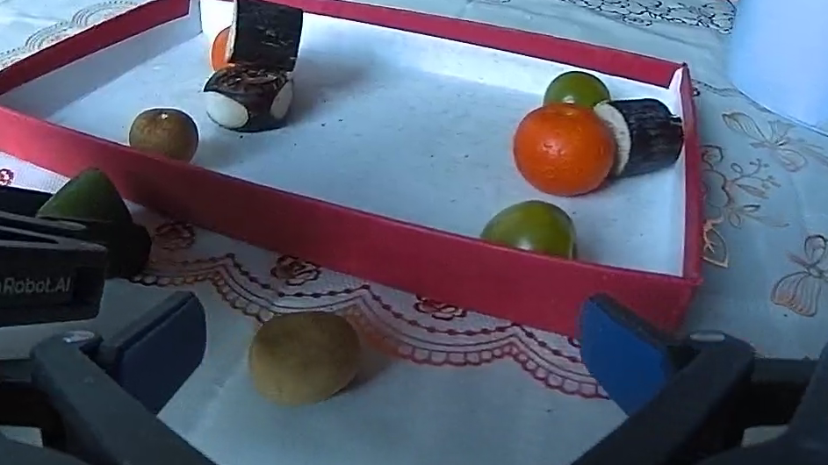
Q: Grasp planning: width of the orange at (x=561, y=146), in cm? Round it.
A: About 4 cm.
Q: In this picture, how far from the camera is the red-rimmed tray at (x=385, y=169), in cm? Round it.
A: About 29 cm.
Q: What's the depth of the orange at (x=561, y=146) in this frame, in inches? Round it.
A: About 10 in.
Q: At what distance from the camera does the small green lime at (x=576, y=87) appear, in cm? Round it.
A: About 31 cm.
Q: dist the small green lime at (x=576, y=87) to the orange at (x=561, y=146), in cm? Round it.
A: About 6 cm.
